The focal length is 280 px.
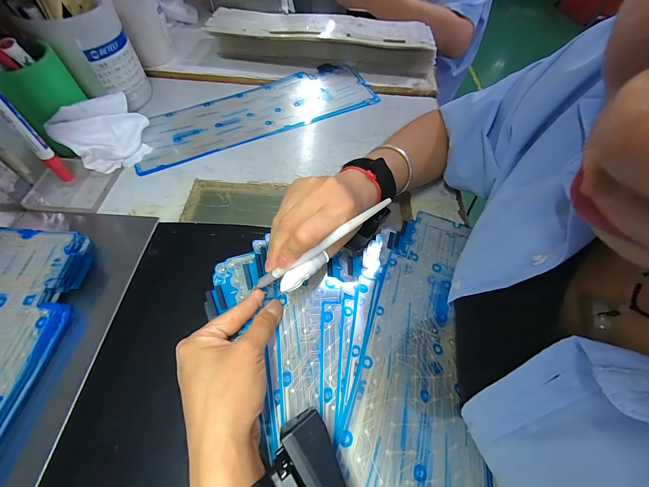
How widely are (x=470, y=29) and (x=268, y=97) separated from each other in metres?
0.48

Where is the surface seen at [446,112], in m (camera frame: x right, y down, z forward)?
(0.152, -0.164, 0.354)

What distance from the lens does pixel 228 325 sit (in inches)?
8.77

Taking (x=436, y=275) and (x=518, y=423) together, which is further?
(x=436, y=275)

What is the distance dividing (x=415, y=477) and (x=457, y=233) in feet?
0.85

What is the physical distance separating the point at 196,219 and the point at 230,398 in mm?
250

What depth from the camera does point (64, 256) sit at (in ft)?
0.97

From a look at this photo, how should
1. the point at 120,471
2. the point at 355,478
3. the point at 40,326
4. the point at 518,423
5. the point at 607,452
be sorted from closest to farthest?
the point at 607,452, the point at 518,423, the point at 355,478, the point at 120,471, the point at 40,326

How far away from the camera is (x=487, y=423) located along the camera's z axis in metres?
0.20

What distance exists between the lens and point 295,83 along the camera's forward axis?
0.52 metres

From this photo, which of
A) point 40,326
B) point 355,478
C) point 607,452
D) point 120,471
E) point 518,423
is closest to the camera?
point 607,452

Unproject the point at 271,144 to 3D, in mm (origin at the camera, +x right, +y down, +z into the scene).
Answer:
(-83, -155, 443)

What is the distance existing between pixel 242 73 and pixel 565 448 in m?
0.65

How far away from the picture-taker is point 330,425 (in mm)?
224

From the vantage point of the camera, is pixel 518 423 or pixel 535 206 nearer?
pixel 518 423

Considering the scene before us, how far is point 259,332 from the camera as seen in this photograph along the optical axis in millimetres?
217

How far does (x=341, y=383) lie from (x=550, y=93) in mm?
279

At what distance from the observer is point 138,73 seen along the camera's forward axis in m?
0.45

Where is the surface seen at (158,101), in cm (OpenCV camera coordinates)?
(-30.1, -25.9, 51.7)

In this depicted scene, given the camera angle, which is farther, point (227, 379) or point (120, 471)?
point (120, 471)

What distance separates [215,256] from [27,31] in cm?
37.0

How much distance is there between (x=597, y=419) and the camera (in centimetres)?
15.3

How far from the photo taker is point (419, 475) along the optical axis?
21.2 cm
